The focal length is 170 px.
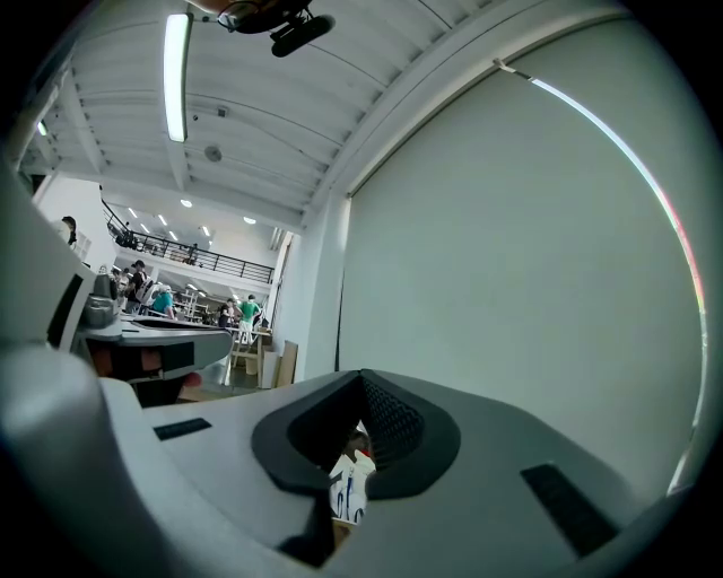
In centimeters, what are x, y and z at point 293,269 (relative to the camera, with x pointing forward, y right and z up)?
(258.6, -103.3, 30.3)

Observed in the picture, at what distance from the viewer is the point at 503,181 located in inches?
18.19

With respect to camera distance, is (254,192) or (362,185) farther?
(254,192)

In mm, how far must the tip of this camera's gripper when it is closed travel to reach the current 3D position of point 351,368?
1100

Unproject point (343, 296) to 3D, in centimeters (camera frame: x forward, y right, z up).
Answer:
(140.4, -12.1, -6.6)

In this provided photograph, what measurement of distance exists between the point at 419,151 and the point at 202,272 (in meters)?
7.719

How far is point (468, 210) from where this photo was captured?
0.592 meters

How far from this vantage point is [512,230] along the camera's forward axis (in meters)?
0.434

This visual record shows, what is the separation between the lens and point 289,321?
1.995 meters

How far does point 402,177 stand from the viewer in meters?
1.021

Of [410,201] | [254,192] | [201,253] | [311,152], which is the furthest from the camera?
[201,253]

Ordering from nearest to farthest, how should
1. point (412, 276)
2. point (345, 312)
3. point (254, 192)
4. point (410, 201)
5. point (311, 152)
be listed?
1. point (412, 276)
2. point (410, 201)
3. point (345, 312)
4. point (311, 152)
5. point (254, 192)

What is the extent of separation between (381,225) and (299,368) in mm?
1291

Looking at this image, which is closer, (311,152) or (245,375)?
(311,152)

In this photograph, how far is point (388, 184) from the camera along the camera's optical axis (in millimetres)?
1164

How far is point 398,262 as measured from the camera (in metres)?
0.918

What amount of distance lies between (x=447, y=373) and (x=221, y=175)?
3.088m

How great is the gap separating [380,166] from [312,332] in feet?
5.092

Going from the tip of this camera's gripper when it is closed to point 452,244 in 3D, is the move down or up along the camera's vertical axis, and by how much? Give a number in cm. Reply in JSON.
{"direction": "up", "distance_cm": 23.5}

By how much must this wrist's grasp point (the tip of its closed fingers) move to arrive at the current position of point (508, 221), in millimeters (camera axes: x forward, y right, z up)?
(339, 518, 280)

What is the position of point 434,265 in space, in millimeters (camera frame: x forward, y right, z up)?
(705, 332, 99)

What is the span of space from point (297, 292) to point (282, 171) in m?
1.533

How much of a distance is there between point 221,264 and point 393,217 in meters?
7.290

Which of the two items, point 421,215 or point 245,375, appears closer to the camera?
point 421,215

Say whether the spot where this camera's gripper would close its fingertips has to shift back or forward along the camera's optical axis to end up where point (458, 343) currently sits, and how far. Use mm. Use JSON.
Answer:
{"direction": "forward", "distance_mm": 434}

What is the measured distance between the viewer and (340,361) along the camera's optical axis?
4.069ft

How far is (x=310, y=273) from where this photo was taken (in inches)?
63.00
